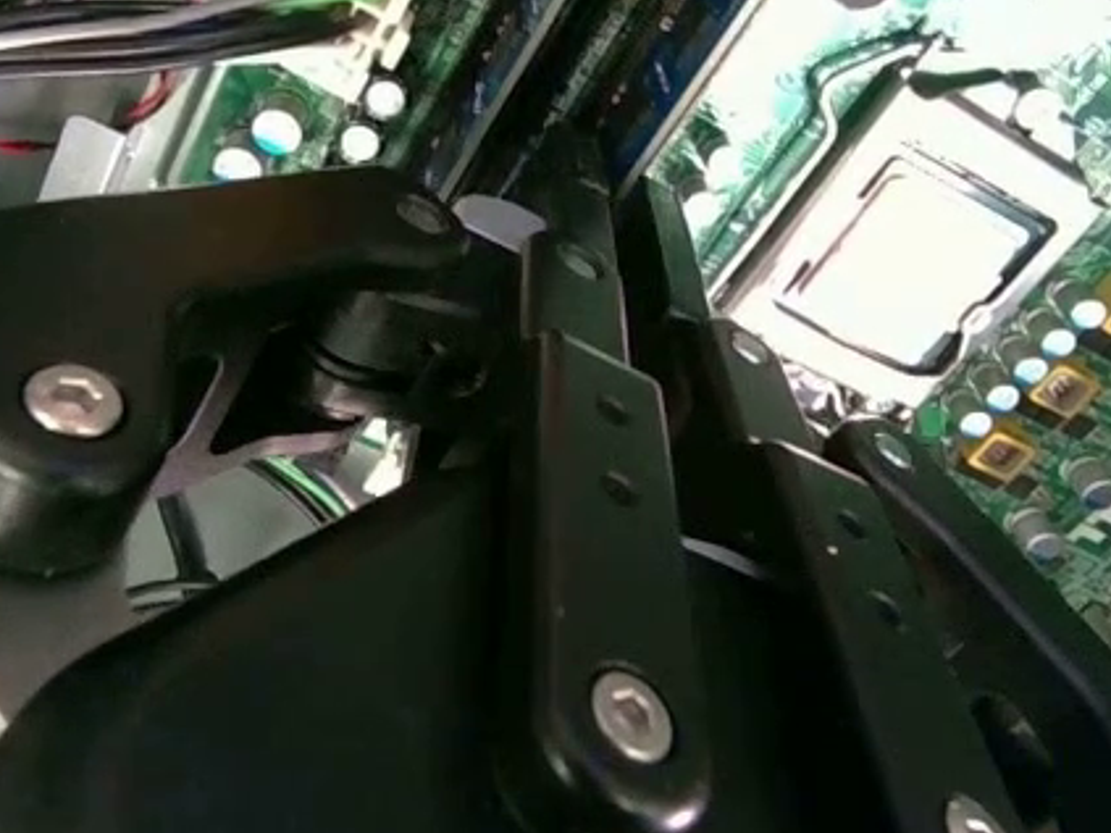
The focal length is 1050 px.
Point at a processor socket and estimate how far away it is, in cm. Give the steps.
Pixel: (933, 214)
Endpoints: (819, 373), (1003, 123)
Size in pixels = √((1003 − 819)² + (373 − 123)²) = 310 px
True size ≈ 5.4 cm
Distance = focal length × true size / size in pixels = 1050 × 5.4 / 310 = 18.3 cm
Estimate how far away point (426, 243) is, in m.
0.111
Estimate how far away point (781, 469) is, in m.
0.102
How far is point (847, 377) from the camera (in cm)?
19.5
